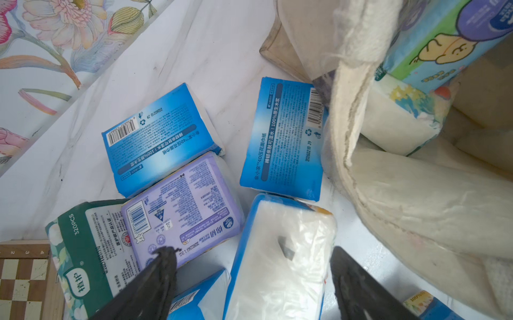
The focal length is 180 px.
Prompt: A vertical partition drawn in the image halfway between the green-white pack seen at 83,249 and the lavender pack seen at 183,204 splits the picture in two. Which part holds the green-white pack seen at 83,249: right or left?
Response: Left.

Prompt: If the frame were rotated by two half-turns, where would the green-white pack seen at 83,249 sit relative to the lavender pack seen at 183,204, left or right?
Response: Left.

